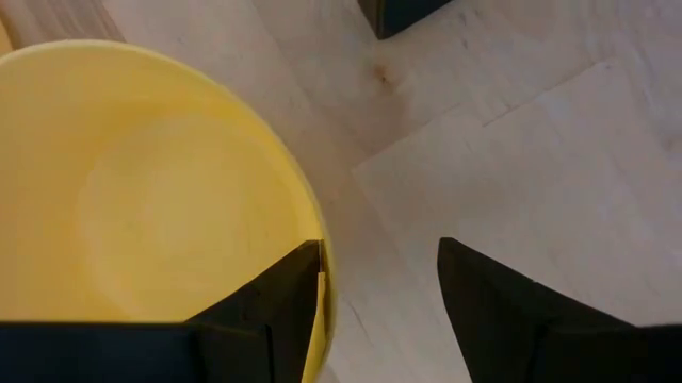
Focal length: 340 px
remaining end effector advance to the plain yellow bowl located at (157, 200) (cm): 2
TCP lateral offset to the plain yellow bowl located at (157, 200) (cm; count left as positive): 8
